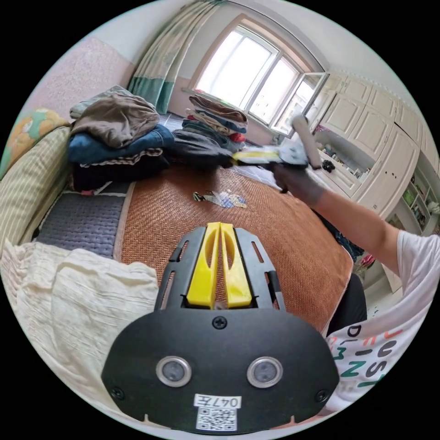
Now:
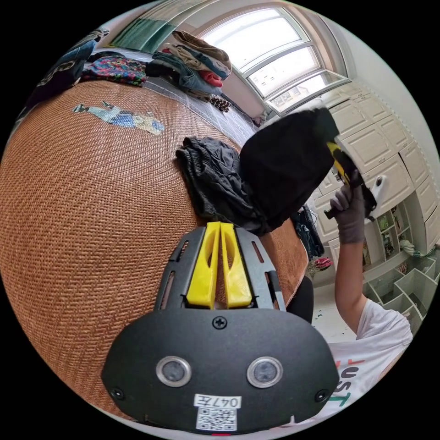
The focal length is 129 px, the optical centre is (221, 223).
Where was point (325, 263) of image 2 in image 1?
[370, 260]
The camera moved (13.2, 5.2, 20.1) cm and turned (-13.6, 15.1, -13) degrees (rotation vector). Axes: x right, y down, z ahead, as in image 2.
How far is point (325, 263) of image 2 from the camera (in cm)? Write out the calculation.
Match in image 1: (370, 260)
Lens distortion: too large to triangulate
Estimated depth ≈ 120.4 cm
